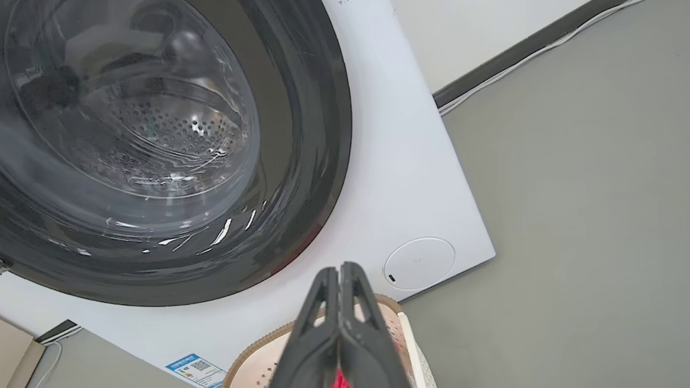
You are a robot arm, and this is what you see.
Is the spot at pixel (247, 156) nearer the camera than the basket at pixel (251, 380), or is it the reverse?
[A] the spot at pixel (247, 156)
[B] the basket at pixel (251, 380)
[A] the spot at pixel (247, 156)
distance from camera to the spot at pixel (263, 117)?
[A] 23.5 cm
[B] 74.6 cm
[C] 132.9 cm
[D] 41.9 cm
[D] 41.9 cm
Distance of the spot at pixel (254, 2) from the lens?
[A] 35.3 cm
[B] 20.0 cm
[A] 35.3 cm
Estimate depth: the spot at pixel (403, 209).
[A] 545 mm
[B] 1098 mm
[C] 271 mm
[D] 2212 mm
[A] 545 mm
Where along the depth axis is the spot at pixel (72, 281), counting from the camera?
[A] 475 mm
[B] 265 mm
[A] 475 mm
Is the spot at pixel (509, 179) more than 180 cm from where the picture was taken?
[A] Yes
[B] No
[B] No
